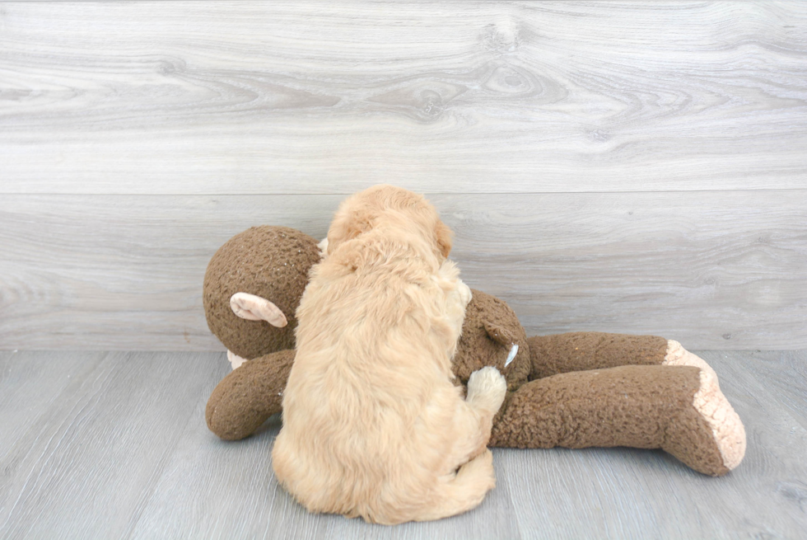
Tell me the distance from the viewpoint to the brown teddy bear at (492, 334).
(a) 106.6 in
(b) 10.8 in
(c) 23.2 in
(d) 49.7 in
c
